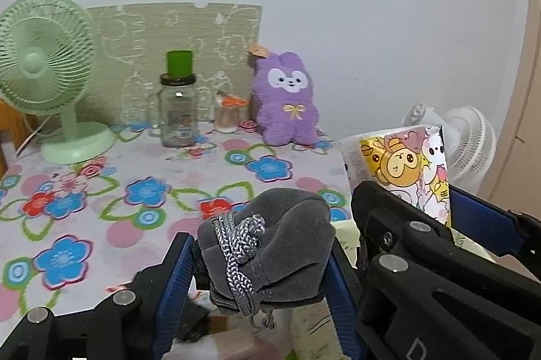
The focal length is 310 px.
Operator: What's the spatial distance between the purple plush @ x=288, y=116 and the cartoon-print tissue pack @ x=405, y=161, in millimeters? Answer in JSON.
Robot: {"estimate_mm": 510}
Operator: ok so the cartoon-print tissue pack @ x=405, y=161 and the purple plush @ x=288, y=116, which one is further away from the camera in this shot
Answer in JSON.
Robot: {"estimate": "purple plush"}
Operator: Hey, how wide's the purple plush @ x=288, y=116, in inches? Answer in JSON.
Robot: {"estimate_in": 4.5}
